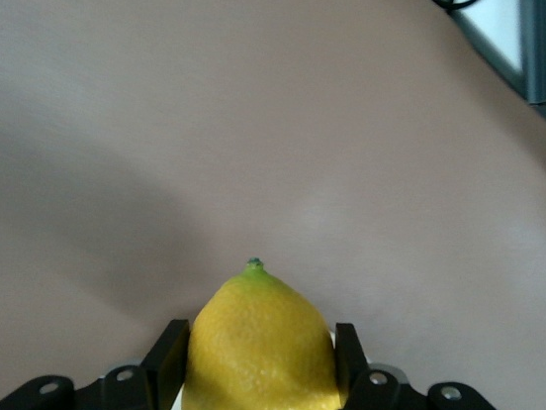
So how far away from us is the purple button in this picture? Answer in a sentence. I can't answer that: there isn't a purple button in the photo.
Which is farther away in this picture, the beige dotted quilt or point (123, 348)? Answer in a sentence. I don't see the beige dotted quilt anywhere in the frame.
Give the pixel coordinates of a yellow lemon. (259, 359)
